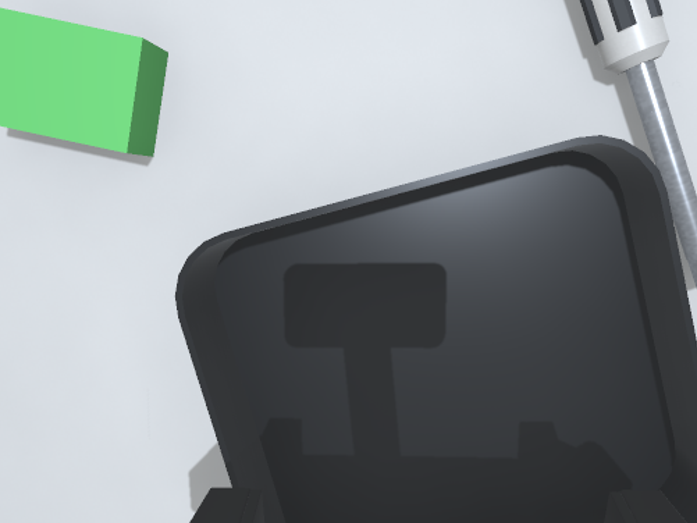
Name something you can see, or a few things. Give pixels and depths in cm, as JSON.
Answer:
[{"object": "tray", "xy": [455, 377], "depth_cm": 18.9}, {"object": "screwdriver", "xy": [633, 50], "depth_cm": 15.8}, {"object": "block", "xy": [68, 81], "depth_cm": 17.7}]

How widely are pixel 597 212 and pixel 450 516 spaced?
0.11 metres

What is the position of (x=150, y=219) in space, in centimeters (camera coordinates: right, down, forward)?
(-6.5, -1.4, 19.8)

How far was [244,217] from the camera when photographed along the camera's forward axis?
0.637 ft

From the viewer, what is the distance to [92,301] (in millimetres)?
203

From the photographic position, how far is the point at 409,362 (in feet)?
0.62

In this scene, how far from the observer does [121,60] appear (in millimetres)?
174

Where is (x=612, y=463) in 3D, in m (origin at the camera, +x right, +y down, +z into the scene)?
(0.087, 0.067, 0.187)

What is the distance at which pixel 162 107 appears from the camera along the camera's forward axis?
0.633ft

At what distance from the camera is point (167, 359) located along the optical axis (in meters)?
0.20

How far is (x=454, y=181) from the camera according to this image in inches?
7.17

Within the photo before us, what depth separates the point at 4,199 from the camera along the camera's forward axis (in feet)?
0.66

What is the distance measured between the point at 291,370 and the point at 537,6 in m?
0.14

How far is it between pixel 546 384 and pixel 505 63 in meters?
0.10

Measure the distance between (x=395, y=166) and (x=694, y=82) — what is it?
0.09 meters
